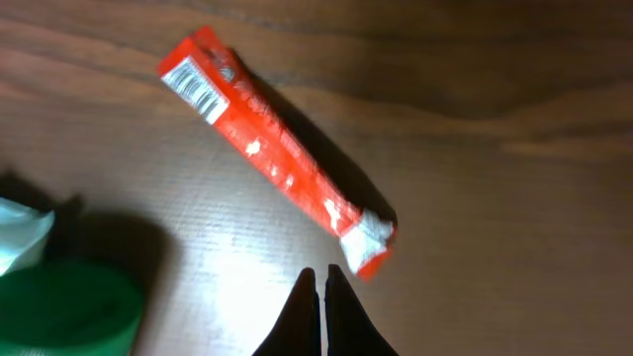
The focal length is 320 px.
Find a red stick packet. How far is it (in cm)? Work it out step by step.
Pixel: (203, 73)
Opposite edges: (177, 45), (387, 256)
Apparent size = √((387 − 177)² + (256 − 45)²) = 298 px
Actual size ≈ 14.7 cm
Depth = focal length × actual size ÷ apparent size = 320 × 14.7 ÷ 298 = 15.8 cm
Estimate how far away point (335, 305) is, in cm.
6.9
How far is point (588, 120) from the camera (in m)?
0.162
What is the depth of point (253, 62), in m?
0.157
